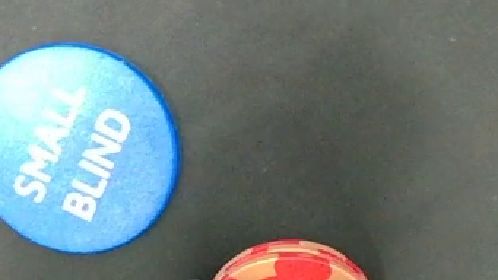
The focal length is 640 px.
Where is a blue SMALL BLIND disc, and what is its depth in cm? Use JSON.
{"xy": [73, 146], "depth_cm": 14.6}
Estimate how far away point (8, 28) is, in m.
0.14
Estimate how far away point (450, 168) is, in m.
0.15
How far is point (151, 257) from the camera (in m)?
0.16
